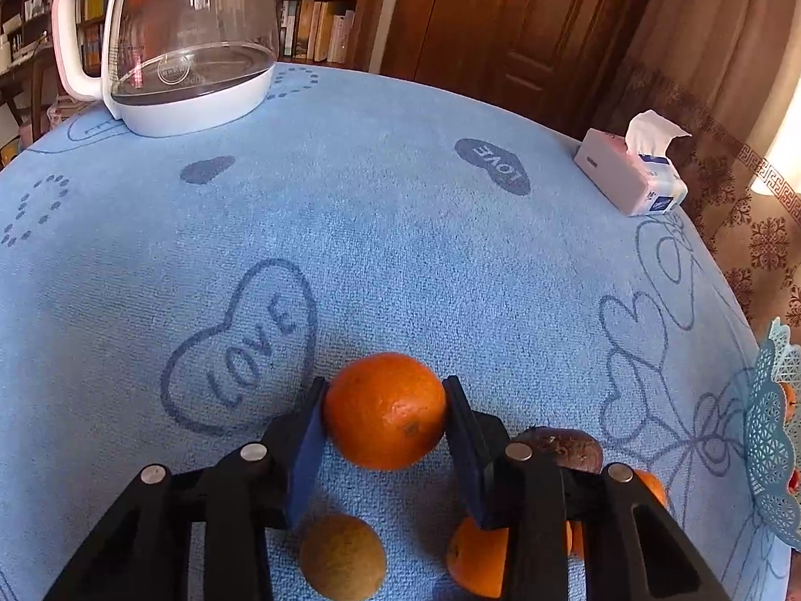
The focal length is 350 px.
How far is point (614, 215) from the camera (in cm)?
26.2
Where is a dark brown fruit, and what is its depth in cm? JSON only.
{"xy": [559, 447], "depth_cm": 9.2}
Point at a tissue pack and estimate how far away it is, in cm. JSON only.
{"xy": [630, 173], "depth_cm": 25.5}
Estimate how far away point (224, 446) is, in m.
0.104
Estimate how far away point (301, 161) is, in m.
0.204
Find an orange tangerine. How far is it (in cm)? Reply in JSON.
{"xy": [385, 411], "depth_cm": 9.3}
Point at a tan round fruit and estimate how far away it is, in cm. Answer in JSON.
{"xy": [343, 558], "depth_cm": 7.4}
